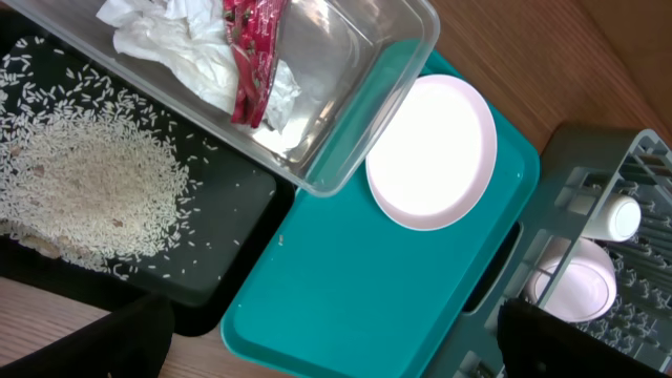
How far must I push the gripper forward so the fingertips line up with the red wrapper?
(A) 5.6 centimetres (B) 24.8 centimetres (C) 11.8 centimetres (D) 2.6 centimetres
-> (B) 24.8 centimetres
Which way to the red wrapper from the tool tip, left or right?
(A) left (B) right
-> (A) left
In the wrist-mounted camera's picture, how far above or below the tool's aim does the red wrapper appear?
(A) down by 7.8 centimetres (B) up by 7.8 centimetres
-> (B) up by 7.8 centimetres
